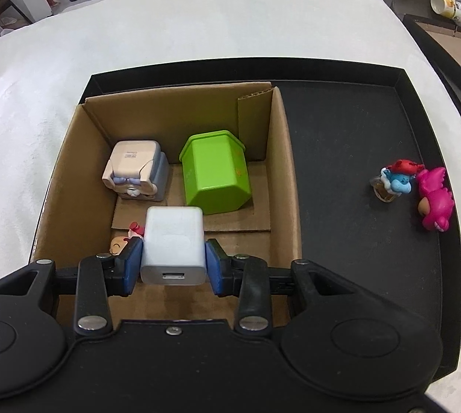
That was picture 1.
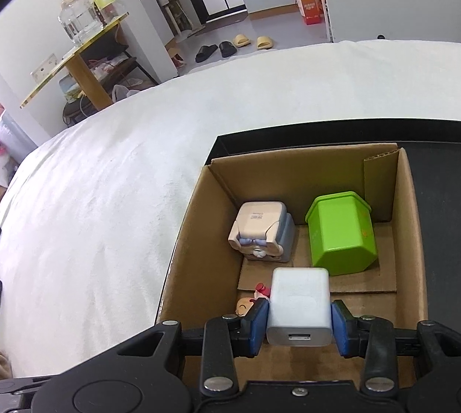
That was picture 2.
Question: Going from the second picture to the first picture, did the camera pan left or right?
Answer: Right

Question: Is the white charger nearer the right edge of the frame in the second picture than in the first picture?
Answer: Yes

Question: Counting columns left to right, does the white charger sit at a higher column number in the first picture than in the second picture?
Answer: No

